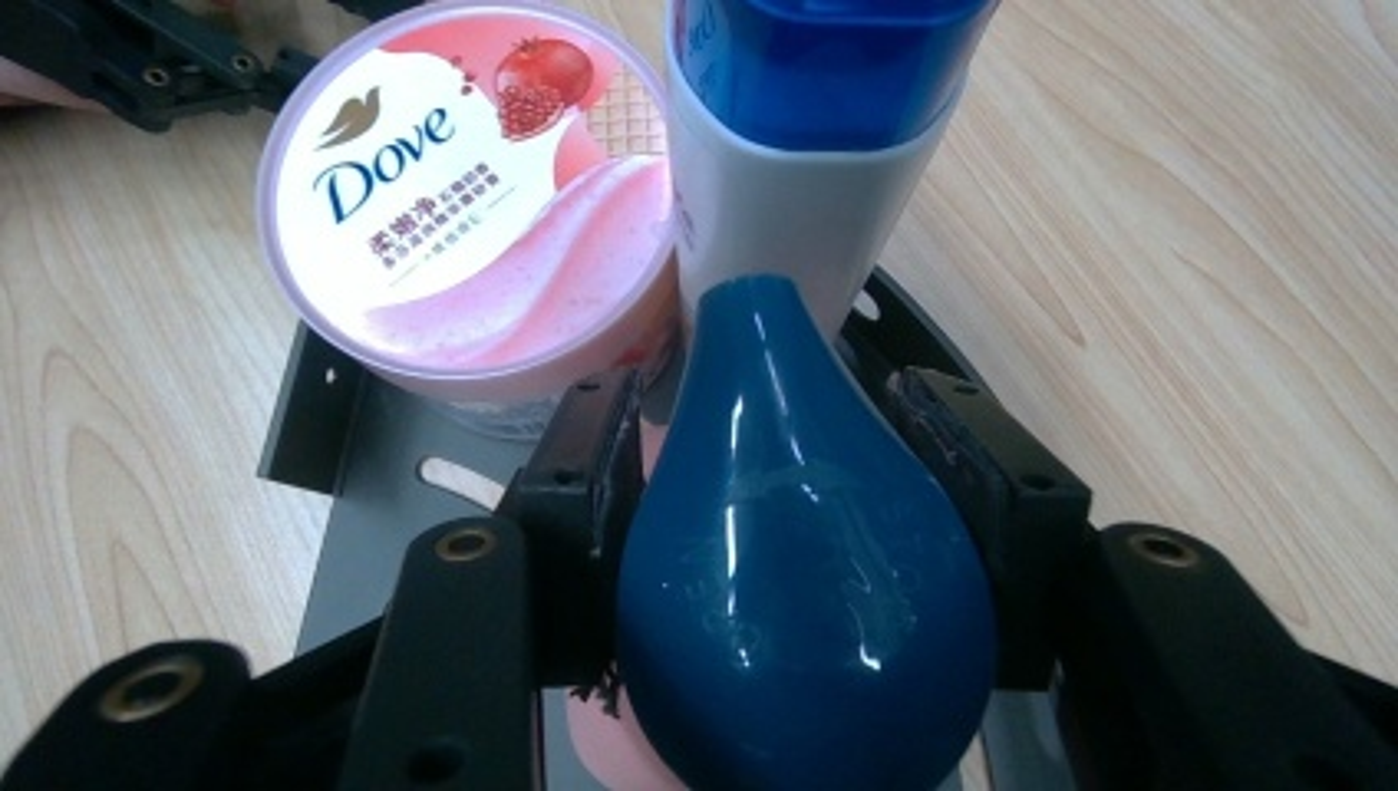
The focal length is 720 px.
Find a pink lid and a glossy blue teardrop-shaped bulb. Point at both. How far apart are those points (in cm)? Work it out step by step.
Pink lid: at (463, 179), depth ≈ 15.8 cm
Glossy blue teardrop-shaped bulb: at (809, 617), depth ≈ 6.7 cm
Gap in the image plane ≈ 9.3 cm
Depth gap = 15.8 - 6.7 = 9.1 cm
Total distance = √(gap in the image plane² + depth gap²) = √(9.3² + 9.1²) = 13.0 cm
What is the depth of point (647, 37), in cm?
25.6
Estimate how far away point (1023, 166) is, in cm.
24.2
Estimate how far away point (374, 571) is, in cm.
20.4
